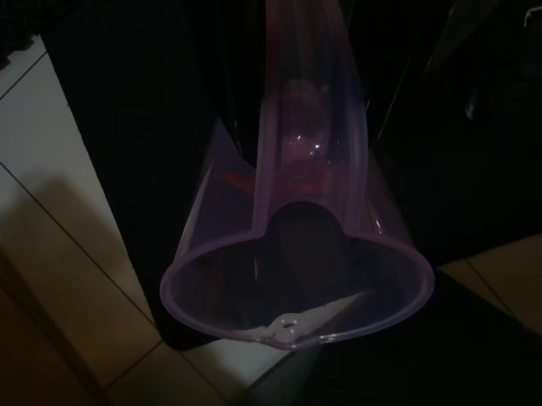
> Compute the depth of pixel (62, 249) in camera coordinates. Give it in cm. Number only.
67.9
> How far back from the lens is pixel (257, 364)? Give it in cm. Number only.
70.3
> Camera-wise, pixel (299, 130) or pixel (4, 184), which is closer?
pixel (299, 130)
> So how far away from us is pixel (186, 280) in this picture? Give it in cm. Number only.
10.6
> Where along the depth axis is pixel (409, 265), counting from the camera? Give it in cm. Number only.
10.0
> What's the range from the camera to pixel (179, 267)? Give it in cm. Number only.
9.6
